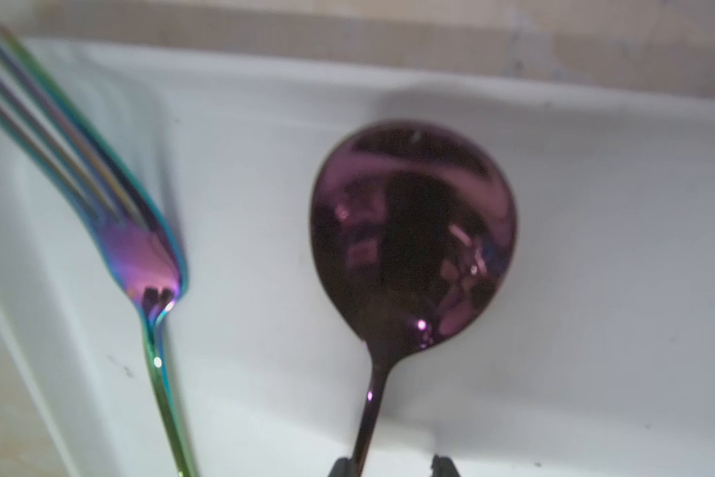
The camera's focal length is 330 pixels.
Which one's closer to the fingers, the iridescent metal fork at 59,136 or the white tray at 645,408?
The white tray

